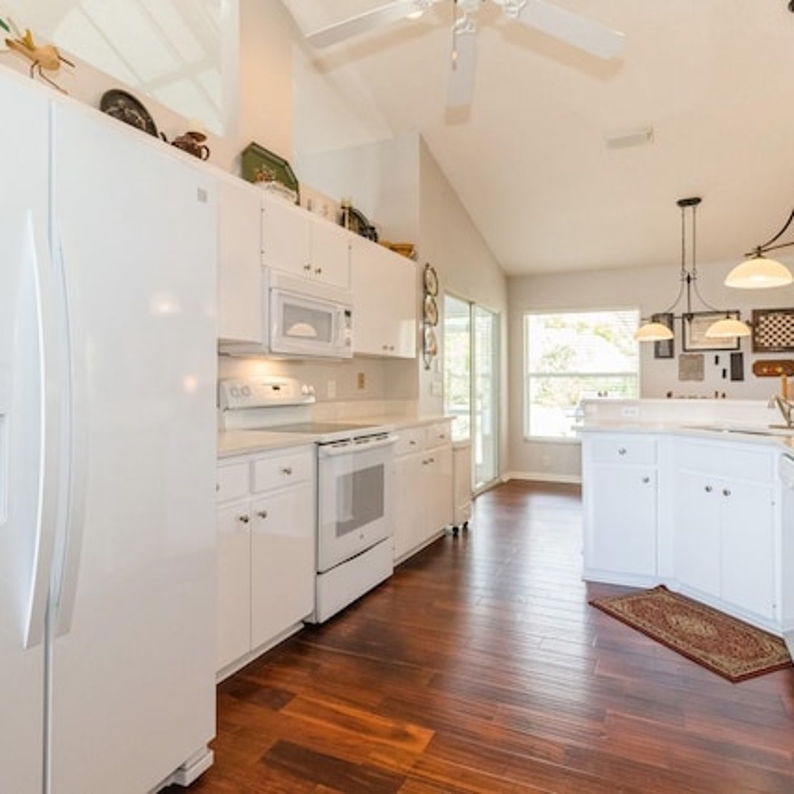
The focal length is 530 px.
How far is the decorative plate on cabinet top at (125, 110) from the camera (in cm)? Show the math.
Edges: (98, 104), (160, 134)
Actual size ≈ 30.6 cm
Size in the image = √((160 - 98)² + (134 - 104)²) = 69 px
Depth = focal length · actual size / size in the image = 530 · 30.6 / 69 = 235.0 cm
